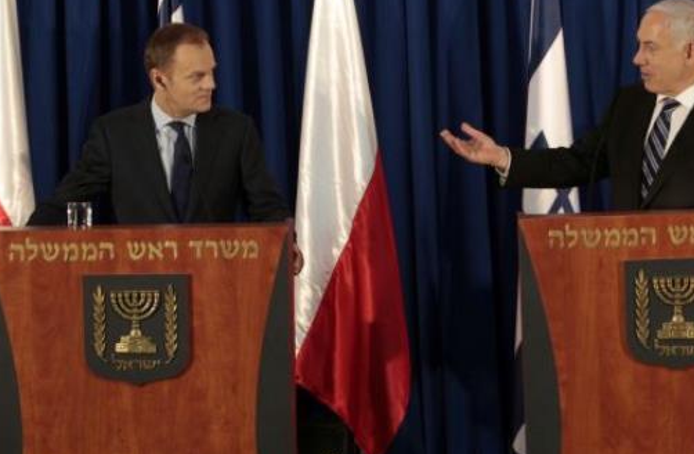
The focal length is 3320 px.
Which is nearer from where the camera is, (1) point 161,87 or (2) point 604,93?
(1) point 161,87

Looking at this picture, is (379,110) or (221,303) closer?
(221,303)

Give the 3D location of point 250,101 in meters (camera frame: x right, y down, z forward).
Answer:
(-0.38, -0.50, 13.15)

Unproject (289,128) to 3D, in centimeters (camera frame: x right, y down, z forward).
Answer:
(-23, -39, 1312)

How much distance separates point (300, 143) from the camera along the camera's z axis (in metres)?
12.3

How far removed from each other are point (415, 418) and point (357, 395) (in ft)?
4.40

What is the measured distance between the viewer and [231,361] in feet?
26.3

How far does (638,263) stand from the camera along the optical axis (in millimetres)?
7761

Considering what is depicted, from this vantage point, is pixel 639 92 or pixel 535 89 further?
pixel 535 89

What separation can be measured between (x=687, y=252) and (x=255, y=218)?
108 inches

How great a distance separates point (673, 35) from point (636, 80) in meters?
3.90

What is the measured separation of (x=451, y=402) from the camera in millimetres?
13119

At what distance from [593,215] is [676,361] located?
0.40m

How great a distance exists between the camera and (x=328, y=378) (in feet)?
38.7

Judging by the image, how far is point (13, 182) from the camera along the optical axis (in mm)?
12048

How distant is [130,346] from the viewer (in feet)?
26.3

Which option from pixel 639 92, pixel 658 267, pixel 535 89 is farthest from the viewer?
pixel 535 89

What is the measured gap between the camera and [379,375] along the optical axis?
11.9m

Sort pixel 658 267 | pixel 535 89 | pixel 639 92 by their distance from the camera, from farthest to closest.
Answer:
1. pixel 535 89
2. pixel 639 92
3. pixel 658 267

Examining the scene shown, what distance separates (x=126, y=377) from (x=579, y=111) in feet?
17.3

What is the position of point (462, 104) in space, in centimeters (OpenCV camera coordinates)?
(45, -48, 1303)

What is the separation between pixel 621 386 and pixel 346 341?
401cm

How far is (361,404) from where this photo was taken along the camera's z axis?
38.8 ft
